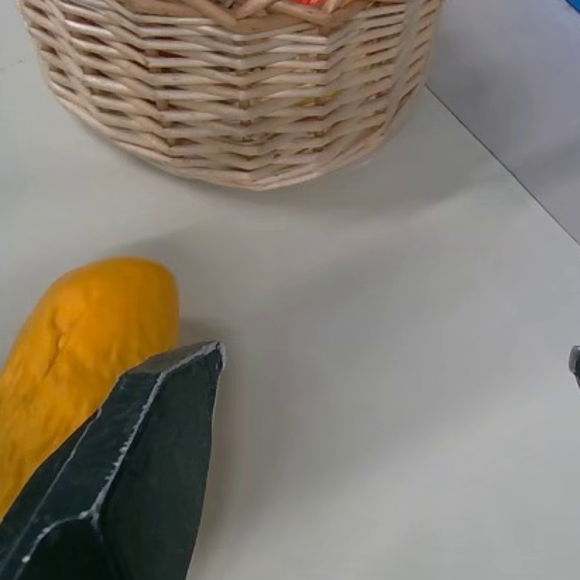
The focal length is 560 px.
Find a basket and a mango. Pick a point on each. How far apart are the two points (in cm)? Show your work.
Basket: pixel (230, 75), depth ≈ 19.9 cm
Mango: pixel (61, 371), depth ≈ 15.6 cm
Gap across the image ≈ 10.8 cm
Depth gap = 19.9 − 15.6 = 4.3 cm
Straight-line distance = √(gap across the image² + depth gap²) = √(10.8² + 4.3²) = 11.6 cm
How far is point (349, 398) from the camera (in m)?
0.224
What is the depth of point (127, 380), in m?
0.073
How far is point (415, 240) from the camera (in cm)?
27.2
